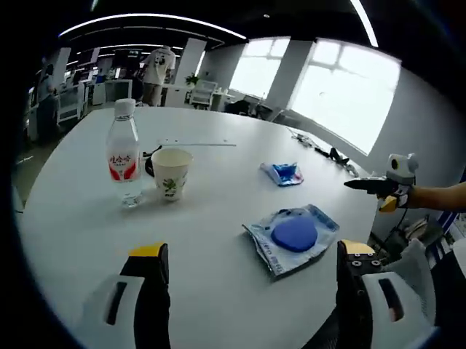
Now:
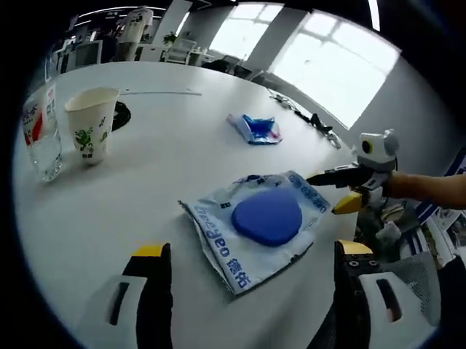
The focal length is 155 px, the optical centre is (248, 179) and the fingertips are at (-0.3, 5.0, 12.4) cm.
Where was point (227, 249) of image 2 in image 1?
[270, 251]
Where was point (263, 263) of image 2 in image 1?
[291, 260]
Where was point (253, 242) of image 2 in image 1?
[285, 249]
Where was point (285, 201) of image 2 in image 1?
[305, 225]
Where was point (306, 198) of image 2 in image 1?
[321, 223]
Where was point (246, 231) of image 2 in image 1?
[280, 243]
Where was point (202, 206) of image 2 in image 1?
[254, 228]
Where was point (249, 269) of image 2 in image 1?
[283, 262]
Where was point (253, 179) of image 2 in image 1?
[283, 211]
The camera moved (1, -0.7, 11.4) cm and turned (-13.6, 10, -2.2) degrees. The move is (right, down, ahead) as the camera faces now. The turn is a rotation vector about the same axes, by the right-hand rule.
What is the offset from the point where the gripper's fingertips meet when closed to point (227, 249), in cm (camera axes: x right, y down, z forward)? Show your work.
Same point in image 1: (270, 251)
Lens distortion: too large to triangulate
Depth by eye ≈ 13.1 cm
Right of the camera ≈ -1.9 cm
Down from the camera ≈ 6.5 cm
From the fingertips = (right, down, depth) − fingertips = (-1.9, 6.5, 13.1) − (-0.3, 5.0, 12.4) = (-1.6, 1.5, 0.7) cm
Between the fingers? maybe
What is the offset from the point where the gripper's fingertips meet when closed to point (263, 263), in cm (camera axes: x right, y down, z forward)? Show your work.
Same point in image 1: (291, 260)
Lens distortion: too large to triangulate
Depth by eye ≈ 14.0 cm
Right of the camera ≈ 1.5 cm
Down from the camera ≈ 8.6 cm
From the fingertips = (right, down, depth) − fingertips = (1.5, 8.6, 14.0) − (-0.3, 5.0, 12.4) = (1.8, 3.6, 1.6) cm
Between the fingers? no
